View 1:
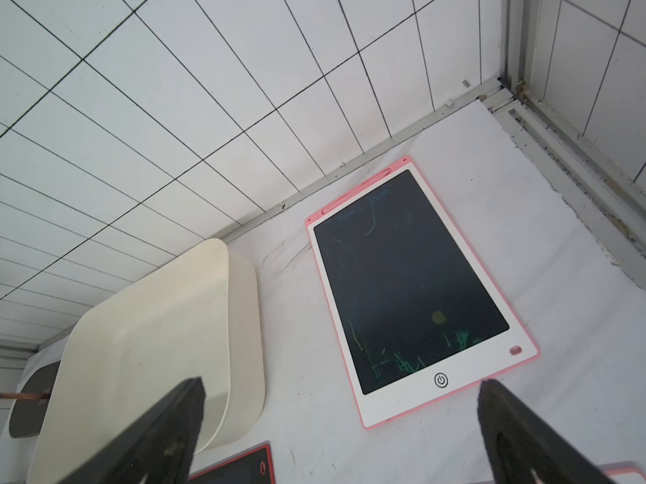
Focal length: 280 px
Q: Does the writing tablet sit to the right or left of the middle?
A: right
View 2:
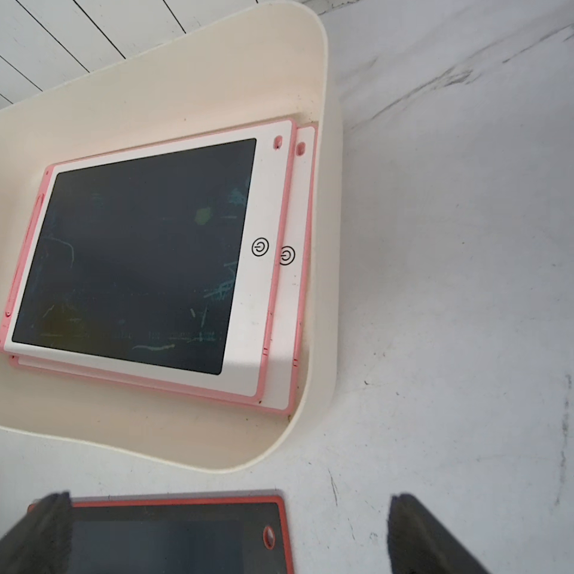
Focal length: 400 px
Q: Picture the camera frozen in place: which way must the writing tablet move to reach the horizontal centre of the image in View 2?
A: right
